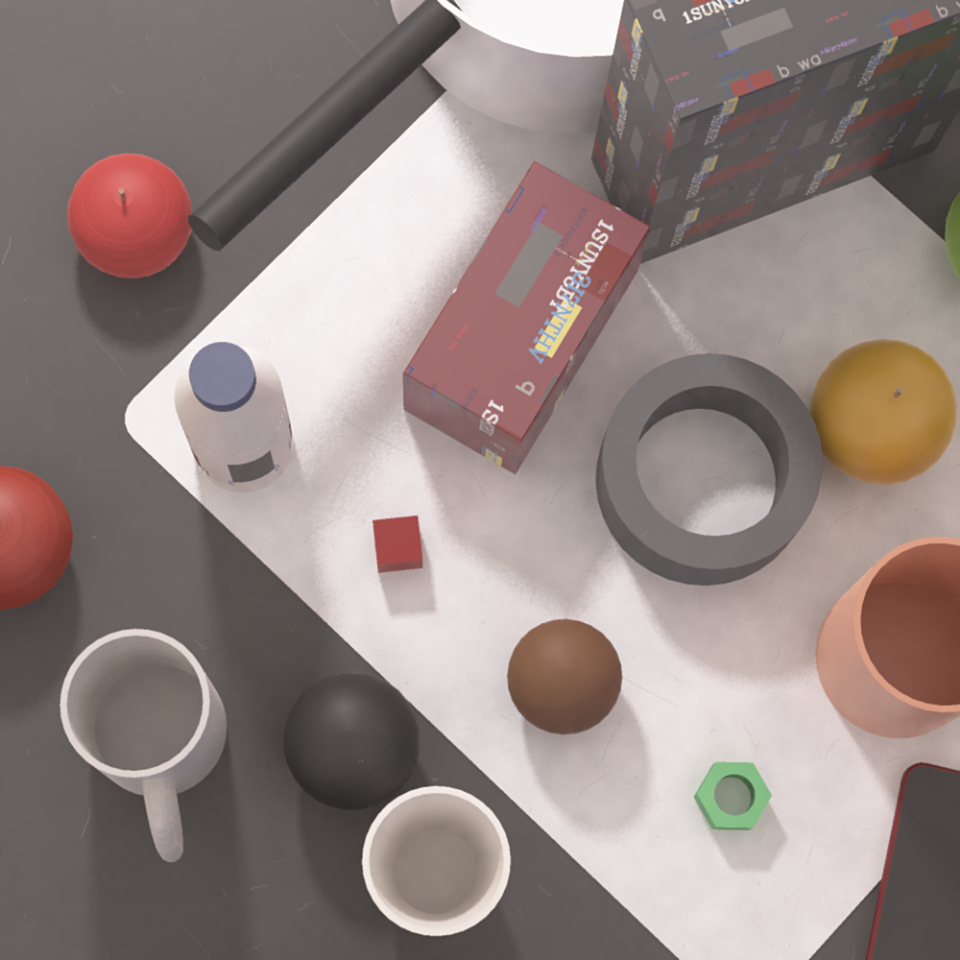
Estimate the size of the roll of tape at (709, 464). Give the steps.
Physical span ≈ 11.6 cm
Edge pixels: (642, 566), (771, 372)
Apparent span = √((771 - 642)² + (566 - 372)²) = 233 px
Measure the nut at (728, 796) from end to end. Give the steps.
Physical span ≈ 3.8 cm
Edge pixels: (694, 796), (771, 796)
Apparent span = 771 - 694 = 77 px
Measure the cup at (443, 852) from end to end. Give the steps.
Physical span ≈ 6.7 cm
Edge pixels: (384, 913), (488, 808)
Apparent span = √((488 - 384)² + (913 - 808)²) = 148 px
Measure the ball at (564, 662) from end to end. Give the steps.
Physical span ≈ 5.5 cm
Edge pixels: (564, 619), (564, 733)
Apparent span = 733 - 619 = 114 px
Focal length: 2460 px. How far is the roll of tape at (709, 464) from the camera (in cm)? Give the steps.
Depth = focal length × physical span / apparent span = 2460 × 11.6 / 233 = 122.5 cm
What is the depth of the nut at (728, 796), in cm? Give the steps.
Depth = focal length × physical span / apparent span = 2460 × 3.8 / 77 = 121.4 cm
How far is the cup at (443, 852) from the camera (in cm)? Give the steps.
Depth = focal length × physical span / apparent span = 2460 × 6.7 / 148 = 111.4 cm
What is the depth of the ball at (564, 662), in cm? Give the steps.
Depth = focal length × physical span / apparent span = 2460 × 5.5 / 114 = 118.7 cm
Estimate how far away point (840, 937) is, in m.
1.216
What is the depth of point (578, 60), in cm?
119.1
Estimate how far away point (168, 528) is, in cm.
125.1
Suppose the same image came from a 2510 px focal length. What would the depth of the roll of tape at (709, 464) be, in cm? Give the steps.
Depth = focal length × physical span / apparent span = 2510 × 11.6 / 233 = 125.0 cm
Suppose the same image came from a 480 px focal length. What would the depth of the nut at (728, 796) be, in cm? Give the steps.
Depth = focal length × physical span / apparent span = 480 × 3.8 / 77 = 23.7 cm
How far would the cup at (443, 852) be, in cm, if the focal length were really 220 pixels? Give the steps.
Depth = focal length × physical span / apparent span = 220 × 6.7 / 148 = 10.0 cm
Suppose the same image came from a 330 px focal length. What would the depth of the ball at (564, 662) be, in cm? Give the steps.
Depth = focal length × physical span / apparent span = 330 × 5.5 / 114 = 15.9 cm
